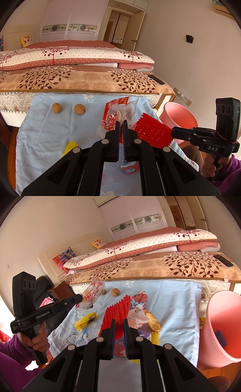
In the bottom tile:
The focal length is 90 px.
What's the 3D distance the surface at (183, 325) to the surface at (169, 260)?
about 40.9 centimeters
35 centimeters — is the golden wrapper near (153, 322) closer than that to the camera?
yep
What's the distance from my viewpoint to the yellow wrapper near (86, 320)?
about 30.9 centimeters
depth check: the cloth near (173, 301) beyond the surface at (170, 226)?
nope
how far between the yellow wrapper near (86, 320) and the surface at (47, 259)
about 149.8 centimeters
Check which of the surface at (183, 325) and the surface at (47, 259) is farther from the camera.
the surface at (47, 259)
